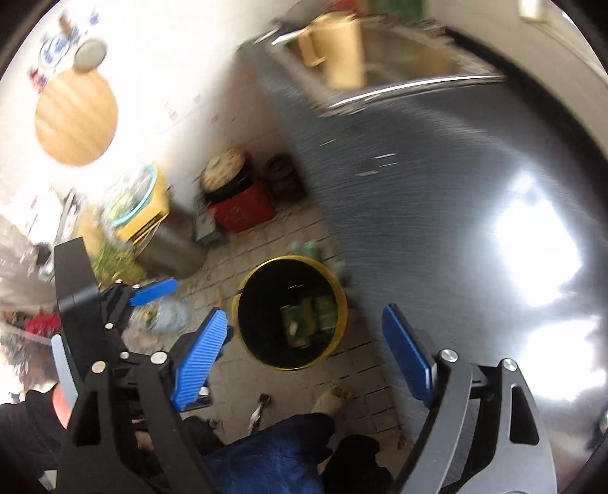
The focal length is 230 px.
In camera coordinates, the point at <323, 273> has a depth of 46.6 cm.
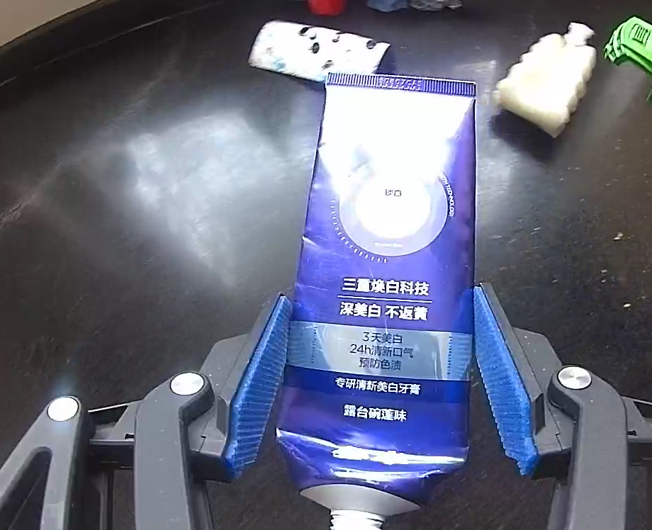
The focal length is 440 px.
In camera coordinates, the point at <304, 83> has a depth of 29.3 cm.
